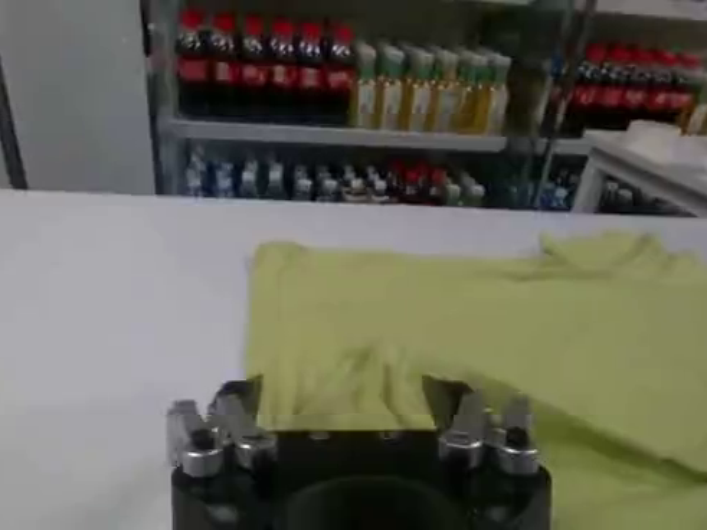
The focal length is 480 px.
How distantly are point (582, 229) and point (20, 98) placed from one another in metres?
1.79

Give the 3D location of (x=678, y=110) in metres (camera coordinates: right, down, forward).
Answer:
(0.920, -0.439, 1.424)

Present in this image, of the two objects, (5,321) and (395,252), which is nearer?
(5,321)

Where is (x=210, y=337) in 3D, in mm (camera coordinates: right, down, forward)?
(-101, 51, 327)

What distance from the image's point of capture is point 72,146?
1643 mm

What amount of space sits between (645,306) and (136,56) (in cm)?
165.3

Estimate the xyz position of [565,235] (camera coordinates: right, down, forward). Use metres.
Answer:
(0.240, -0.033, 0.563)

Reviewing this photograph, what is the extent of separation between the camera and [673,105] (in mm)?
1406

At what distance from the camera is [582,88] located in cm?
134.1

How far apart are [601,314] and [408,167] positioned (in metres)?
1.03

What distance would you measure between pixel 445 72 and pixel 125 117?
1106mm

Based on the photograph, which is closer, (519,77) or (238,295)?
(238,295)

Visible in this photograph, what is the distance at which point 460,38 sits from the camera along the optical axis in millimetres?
1531

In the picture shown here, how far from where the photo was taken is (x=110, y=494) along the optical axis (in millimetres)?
213

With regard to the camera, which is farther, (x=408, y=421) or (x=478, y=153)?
(x=478, y=153)

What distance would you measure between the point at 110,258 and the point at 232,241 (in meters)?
0.11

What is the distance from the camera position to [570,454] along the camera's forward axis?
27.1cm

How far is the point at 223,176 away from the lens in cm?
127.7

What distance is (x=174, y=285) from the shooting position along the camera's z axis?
0.38 m

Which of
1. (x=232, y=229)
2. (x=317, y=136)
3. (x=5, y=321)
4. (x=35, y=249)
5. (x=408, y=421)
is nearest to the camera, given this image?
(x=408, y=421)

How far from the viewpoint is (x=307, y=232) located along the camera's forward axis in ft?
1.63

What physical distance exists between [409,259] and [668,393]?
0.733 ft

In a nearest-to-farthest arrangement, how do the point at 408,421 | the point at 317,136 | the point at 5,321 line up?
the point at 408,421 < the point at 5,321 < the point at 317,136
